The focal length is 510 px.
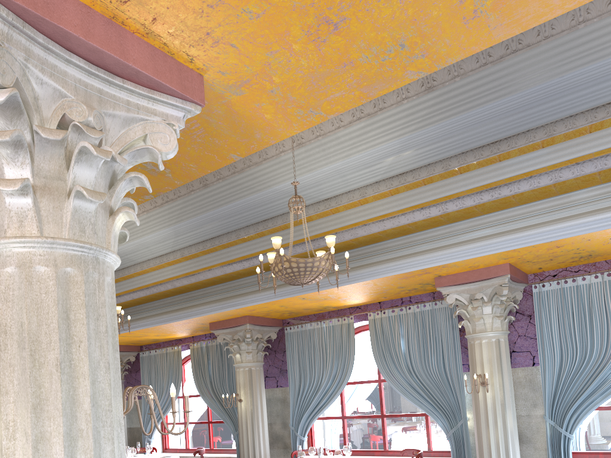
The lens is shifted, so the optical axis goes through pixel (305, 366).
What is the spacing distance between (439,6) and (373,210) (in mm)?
4516

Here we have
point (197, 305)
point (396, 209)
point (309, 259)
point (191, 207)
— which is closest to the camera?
point (309, 259)

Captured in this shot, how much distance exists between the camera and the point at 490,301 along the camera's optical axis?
7.20 m

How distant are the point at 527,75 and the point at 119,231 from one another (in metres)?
4.42

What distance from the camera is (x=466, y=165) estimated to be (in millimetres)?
5739

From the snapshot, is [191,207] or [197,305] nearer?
[191,207]

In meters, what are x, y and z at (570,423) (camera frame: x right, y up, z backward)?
(3.76, -0.82, -7.27)

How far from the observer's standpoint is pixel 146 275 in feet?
30.7

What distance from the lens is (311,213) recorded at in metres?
6.97

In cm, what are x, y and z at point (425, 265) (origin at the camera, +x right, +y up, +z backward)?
(159, 134, -680)

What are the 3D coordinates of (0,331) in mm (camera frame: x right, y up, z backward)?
(-1194, 137, -2003)

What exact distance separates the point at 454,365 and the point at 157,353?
7.59 meters

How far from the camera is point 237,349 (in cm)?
1009

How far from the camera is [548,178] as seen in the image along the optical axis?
558 cm

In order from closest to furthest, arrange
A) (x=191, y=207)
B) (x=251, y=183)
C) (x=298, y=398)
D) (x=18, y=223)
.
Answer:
(x=18, y=223)
(x=251, y=183)
(x=191, y=207)
(x=298, y=398)

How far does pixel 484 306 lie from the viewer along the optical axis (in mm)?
7273

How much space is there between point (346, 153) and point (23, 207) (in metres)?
4.77

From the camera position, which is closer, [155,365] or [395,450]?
[395,450]

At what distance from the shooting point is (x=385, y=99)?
5551 mm

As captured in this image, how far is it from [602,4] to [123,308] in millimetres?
9462

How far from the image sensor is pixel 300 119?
291cm

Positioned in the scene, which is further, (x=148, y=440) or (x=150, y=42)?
(x=148, y=440)

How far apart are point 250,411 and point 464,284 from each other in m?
4.76
